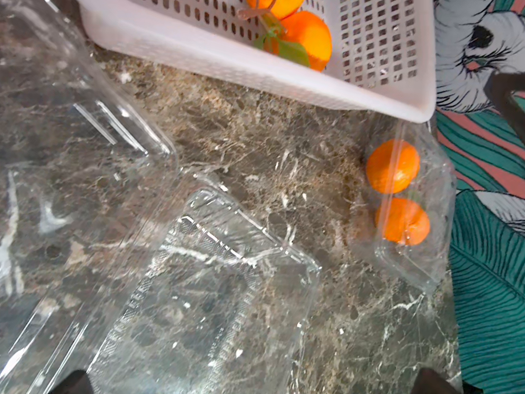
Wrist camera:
the container near column 12, row 246 sideways distance from gripper (cm; count left as positive): +14.3
the orange near column 389, row 181 side relative to gripper (left/right): right
the container near column 12, row 246 offset from the fingertips along pointing direction (cm): 10.3
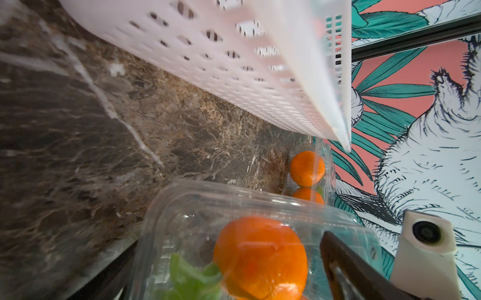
the white perforated basket near column 206, row 40 sideways distance from gripper (cm; positive means left): +1.2
the orange near column 301, row 168 side relative to gripper (left/right): right
the white perforated basket near column 206, row 40 offset from the fingertips along pointing direction (cm): 1.3
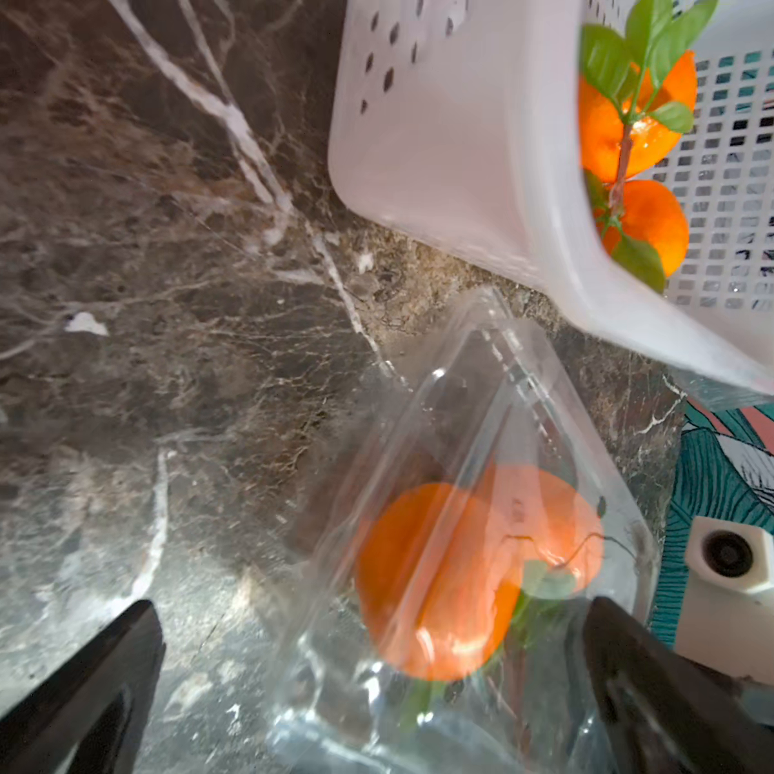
the orange near column 600, row 124 sideways distance from gripper (cm; use signs: + is left): -10.9
the orange near column 600, row 124 offset from the fingertips along pointing direction (cm): 16.7
